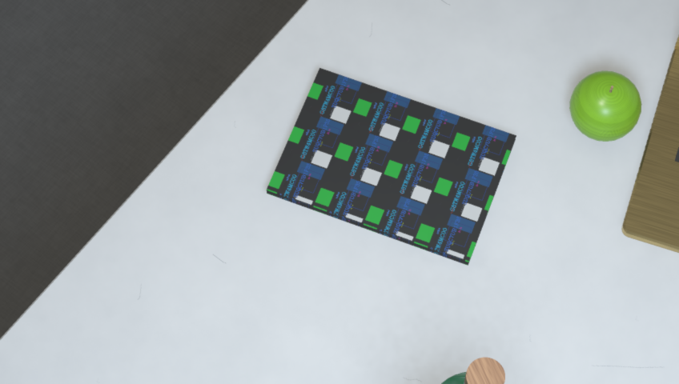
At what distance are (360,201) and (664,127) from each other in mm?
318

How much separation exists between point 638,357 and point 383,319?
24.7 cm

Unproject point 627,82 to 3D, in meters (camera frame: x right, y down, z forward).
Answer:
(0.285, -0.109, 1.600)

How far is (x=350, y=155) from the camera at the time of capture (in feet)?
5.32

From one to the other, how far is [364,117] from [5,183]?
834 mm

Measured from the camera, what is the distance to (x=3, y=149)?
7.616 ft

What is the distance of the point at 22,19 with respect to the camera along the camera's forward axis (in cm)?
240.4

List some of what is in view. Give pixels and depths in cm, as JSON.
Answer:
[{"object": "book", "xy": [392, 166], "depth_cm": 161.7}]

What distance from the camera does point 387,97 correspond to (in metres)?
1.65

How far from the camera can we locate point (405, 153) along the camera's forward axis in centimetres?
162.2

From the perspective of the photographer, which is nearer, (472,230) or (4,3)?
(472,230)

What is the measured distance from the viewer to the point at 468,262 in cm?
158.0

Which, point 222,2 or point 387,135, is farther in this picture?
point 222,2

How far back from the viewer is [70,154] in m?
2.32

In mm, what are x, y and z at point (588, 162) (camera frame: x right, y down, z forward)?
(252, -30, 1630)

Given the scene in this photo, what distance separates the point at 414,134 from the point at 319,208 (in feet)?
0.41

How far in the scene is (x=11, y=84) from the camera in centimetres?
236.2
